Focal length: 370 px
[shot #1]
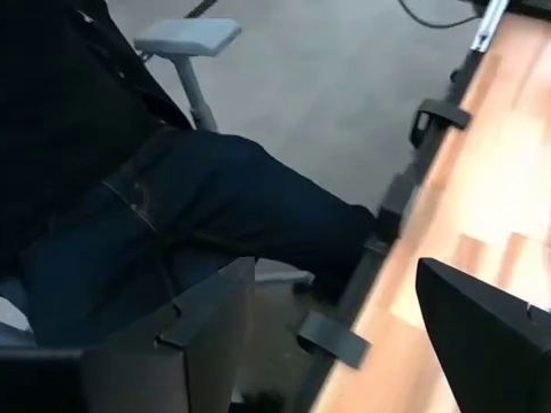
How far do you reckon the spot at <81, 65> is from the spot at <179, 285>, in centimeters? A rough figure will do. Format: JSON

{"estimate_cm": 33}

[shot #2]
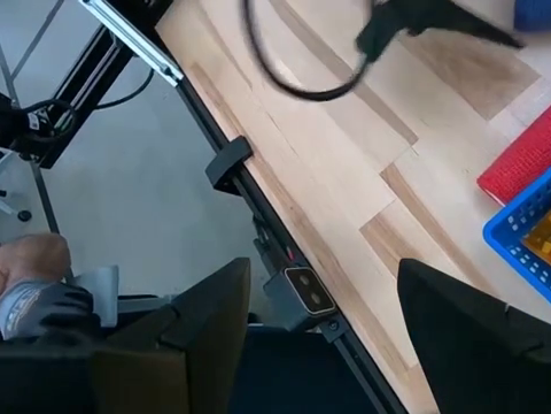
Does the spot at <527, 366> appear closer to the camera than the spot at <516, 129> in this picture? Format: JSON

{"estimate": true}

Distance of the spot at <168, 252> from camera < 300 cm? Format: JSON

{"estimate": true}

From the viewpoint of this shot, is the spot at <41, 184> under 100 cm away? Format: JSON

{"estimate": false}

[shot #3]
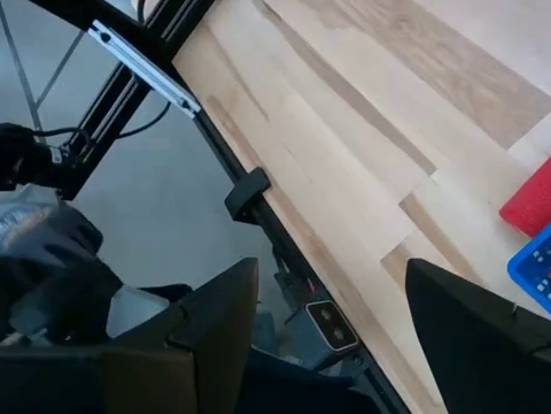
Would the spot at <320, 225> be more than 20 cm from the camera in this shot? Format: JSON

{"estimate": true}

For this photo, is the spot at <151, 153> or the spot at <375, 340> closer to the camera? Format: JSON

{"estimate": "spot at <375, 340>"}

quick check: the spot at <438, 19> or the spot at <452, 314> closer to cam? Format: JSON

{"estimate": "spot at <452, 314>"}

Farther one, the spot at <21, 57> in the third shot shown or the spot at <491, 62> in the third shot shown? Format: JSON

{"estimate": "spot at <21, 57> in the third shot shown"}

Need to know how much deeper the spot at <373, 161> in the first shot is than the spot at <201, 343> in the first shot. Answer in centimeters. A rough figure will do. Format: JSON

{"estimate_cm": 146}

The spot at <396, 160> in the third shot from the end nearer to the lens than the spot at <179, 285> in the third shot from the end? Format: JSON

{"estimate": false}

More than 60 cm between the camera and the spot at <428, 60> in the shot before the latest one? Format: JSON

{"estimate": false}

